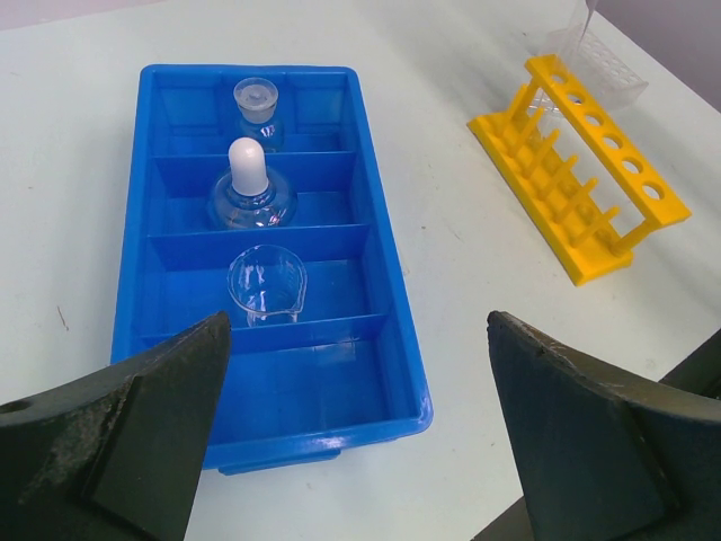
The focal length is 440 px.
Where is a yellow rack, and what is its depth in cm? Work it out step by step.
Pixel: (579, 231)
Endpoints: (512, 103), (632, 247)
Apparent size = √((632 − 512)² + (247 − 103)²) = 187 px
Real size ≈ 21.0 cm
Distance from the camera = focal length × real size ÷ apparent size = 440 × 21.0 ÷ 187 = 49.4 cm
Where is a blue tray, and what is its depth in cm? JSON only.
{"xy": [319, 386], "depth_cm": 35.8}
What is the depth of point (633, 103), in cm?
61.4
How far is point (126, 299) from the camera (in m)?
0.289
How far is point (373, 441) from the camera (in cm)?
27.2
